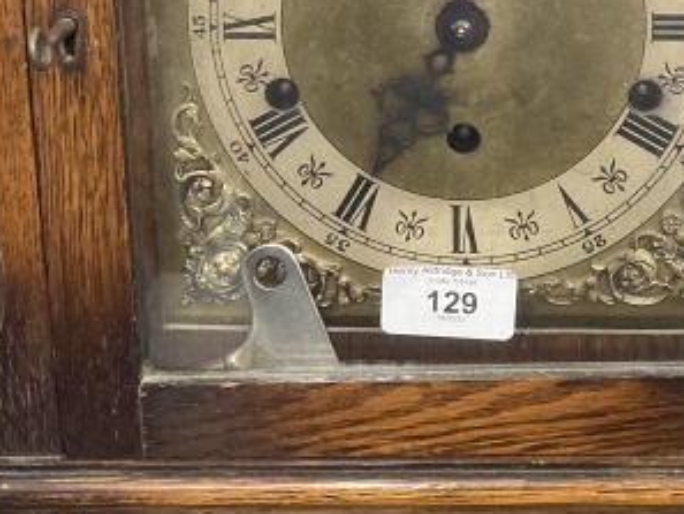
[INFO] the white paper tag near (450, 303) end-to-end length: 4.9 cm.
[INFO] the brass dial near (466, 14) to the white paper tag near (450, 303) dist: 10.6 cm.
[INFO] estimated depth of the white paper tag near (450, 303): 64.6 cm.
